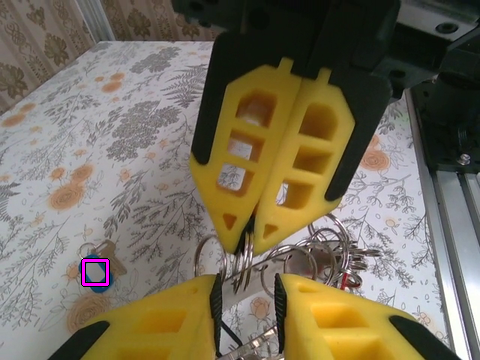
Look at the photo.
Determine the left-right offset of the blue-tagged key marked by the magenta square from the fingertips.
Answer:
15.3 cm to the left.
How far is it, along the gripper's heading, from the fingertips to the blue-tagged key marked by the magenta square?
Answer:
15.7 cm.
